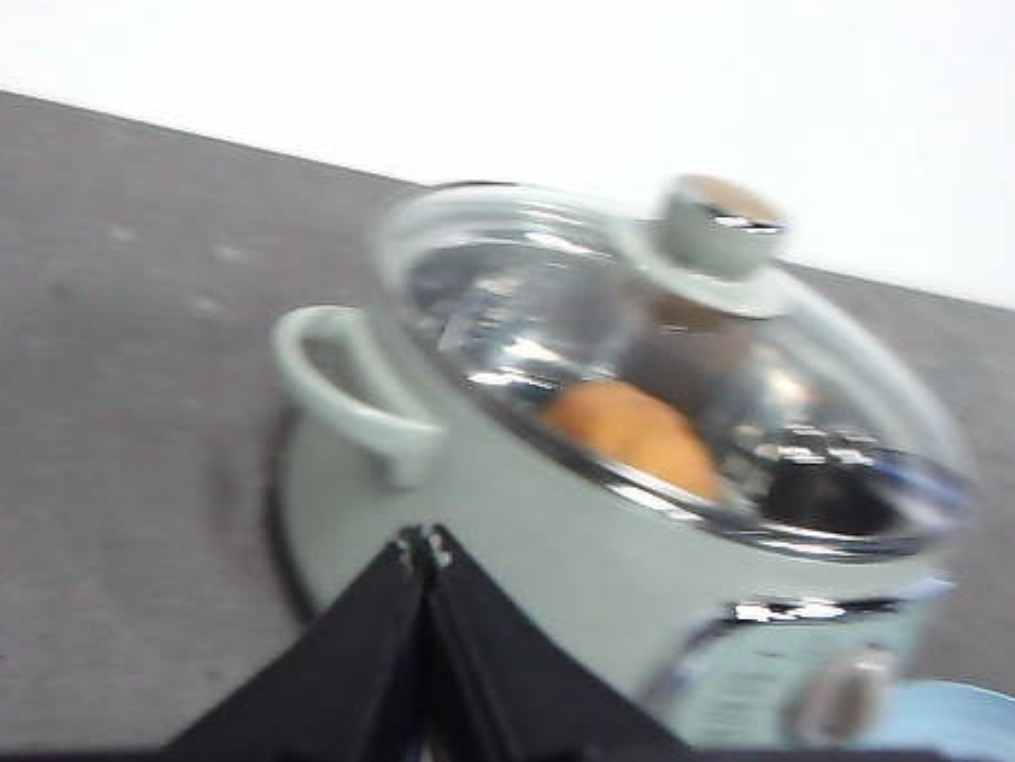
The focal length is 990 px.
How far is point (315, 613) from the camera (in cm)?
39.0
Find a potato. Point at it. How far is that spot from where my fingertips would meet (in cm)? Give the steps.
Where the fingertips would meet: at (422, 558), depth ≈ 13.3 cm
Potato: at (633, 438), depth ≈ 36.8 cm
Ahead = object depth - fingertip depth = 36.8 - 13.3 = 23.5 cm
Right of the fingertips ≈ 7.8 cm
Down from the fingertips ≈ 0.3 cm
Straight-line distance = √(ahead² + right² + down²) = √(23.5² + 7.8² + 0.3²) = 24.8 cm
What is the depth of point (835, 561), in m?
0.284
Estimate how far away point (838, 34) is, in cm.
86.6
